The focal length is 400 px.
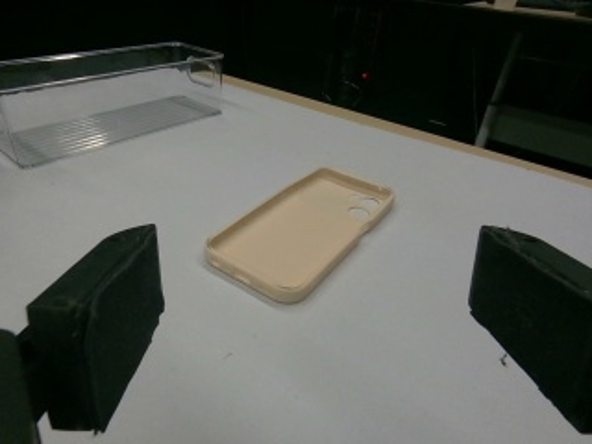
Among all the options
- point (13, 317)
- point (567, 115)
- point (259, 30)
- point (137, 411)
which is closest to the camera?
point (137, 411)

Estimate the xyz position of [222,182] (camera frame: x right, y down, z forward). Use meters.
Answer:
(-0.068, -0.037, 0.370)

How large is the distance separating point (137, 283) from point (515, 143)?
72.01 inches

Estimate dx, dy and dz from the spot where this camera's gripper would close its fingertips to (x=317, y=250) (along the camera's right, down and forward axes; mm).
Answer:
(11, 15, 183)

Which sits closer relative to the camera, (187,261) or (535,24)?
(187,261)

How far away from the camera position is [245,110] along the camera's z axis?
0.541 metres

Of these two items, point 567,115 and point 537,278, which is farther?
point 567,115

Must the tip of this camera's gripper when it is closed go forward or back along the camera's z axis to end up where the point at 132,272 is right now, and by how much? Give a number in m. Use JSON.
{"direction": "back", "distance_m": 0.038}

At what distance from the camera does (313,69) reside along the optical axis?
1.871 meters

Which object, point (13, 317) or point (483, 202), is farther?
point (483, 202)

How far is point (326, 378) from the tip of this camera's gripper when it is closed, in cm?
12.0

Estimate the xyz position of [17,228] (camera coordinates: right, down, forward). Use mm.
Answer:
(-206, 5, 287)

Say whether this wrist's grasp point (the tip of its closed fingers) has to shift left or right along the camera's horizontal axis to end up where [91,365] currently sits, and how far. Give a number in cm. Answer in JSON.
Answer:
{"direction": "left", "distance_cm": 3.6}

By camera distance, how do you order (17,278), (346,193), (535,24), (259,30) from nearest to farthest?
(17,278) → (346,193) → (535,24) → (259,30)

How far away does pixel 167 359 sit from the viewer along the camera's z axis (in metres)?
0.207

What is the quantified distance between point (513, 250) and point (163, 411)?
6.55 inches

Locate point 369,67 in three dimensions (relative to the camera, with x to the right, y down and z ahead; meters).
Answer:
(0.367, -0.780, 2.040)

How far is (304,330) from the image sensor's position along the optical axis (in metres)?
0.232

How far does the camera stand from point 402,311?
251 mm

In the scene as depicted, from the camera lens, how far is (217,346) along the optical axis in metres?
0.216

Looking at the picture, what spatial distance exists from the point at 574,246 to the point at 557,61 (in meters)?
1.553

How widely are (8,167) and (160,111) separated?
0.539 ft

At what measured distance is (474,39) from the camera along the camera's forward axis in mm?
1690

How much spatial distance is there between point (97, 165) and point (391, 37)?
1.823 metres

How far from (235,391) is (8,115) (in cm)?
31.5

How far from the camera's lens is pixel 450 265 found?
29.3cm

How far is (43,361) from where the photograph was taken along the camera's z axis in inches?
2.36
